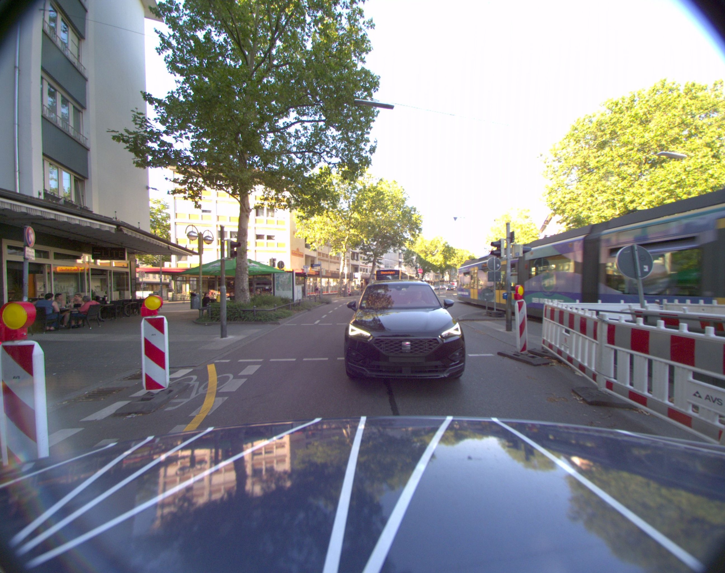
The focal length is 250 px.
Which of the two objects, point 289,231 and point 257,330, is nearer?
point 257,330

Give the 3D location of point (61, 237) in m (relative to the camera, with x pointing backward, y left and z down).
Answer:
(-9.82, 11.67, -1.99)

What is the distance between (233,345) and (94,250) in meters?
10.2

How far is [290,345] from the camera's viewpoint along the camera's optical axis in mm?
7196

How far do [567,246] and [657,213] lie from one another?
232 centimetres

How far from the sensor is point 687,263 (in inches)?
201

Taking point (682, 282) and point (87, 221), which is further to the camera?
point (87, 221)

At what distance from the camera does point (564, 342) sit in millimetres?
4318

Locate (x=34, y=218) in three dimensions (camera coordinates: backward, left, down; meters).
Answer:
(-6.35, 8.22, -1.77)

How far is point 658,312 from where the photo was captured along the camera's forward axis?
5.13m

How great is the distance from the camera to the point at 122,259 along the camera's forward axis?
11960 millimetres

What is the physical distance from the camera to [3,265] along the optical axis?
26.3 feet

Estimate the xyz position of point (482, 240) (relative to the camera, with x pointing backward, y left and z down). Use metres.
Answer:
(-61.64, -28.79, -11.84)

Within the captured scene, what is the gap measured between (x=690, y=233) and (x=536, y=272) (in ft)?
15.4

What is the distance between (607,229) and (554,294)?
99.4 inches

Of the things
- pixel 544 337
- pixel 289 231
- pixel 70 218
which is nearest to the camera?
pixel 544 337

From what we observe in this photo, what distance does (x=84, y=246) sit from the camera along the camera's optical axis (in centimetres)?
1140

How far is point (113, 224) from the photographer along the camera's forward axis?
834 cm

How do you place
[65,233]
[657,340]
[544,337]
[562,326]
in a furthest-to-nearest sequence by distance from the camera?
[65,233], [544,337], [562,326], [657,340]

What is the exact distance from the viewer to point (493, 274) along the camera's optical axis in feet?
36.2

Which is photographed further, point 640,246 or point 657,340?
point 640,246

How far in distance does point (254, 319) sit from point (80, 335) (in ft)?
17.7

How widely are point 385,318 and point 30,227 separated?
1166 centimetres
